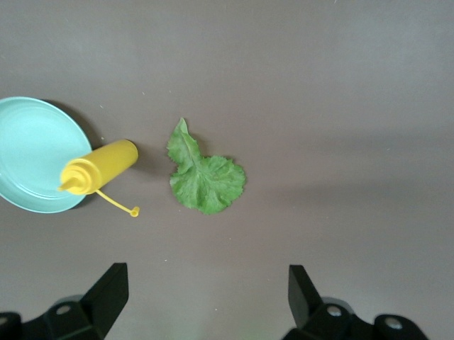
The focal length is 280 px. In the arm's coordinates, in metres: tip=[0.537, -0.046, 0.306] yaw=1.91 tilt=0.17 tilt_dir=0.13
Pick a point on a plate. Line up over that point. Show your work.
Plate: at (40, 137)
Going straight down, the gripper lands at: (226, 155)
Gap right in the image ≈ -0.315 m
Gap up in the image ≈ 0.035 m
Image right, in the arm's axes = (cos(yaw), sin(yaw)) = (cos(1.91), sin(1.91)) = (-0.333, 0.943)
Image up, in the arm's axes = (-sin(yaw), cos(yaw)) = (-0.943, -0.333)
Move = gap right · image right + gap up · image up = -0.315 · (-0.333, 0.943) + 0.035 · (-0.943, -0.333) = (0.072, -0.309) m
New position = tip + move = (0.537, -0.046) + (0.072, -0.309) = (0.609, -0.355) m
Distance to move = √(0.072² + (-0.309)²) = 0.317 m
Lined up to begin with (within 0.02 m)? 0.317 ≥ 0.02, so no
